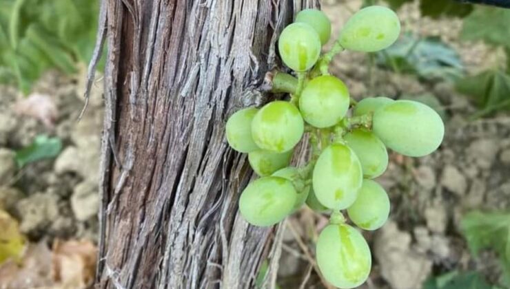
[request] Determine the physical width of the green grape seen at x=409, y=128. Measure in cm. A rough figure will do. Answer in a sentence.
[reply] A grasp on the green grape seen at x=409, y=128 requires a jaw opening of about 2 cm.
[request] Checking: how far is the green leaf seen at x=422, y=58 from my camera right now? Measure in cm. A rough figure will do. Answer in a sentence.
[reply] In camera coordinates, the green leaf seen at x=422, y=58 has a depth of 69 cm.
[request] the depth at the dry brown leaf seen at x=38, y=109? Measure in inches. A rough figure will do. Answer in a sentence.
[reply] The dry brown leaf seen at x=38, y=109 sits 26 in from the camera.
